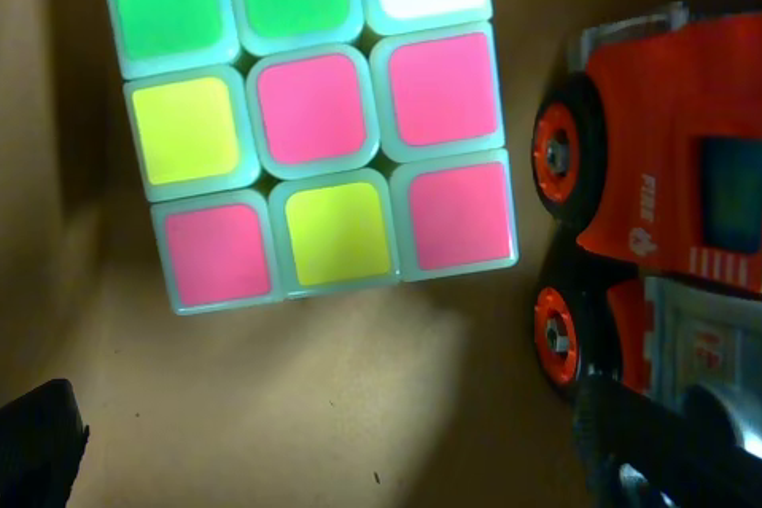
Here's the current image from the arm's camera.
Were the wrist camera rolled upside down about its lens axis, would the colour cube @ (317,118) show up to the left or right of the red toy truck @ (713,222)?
right
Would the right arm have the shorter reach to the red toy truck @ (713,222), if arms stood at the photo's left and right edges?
yes
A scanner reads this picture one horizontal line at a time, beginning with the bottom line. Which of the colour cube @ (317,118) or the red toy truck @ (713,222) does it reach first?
the red toy truck
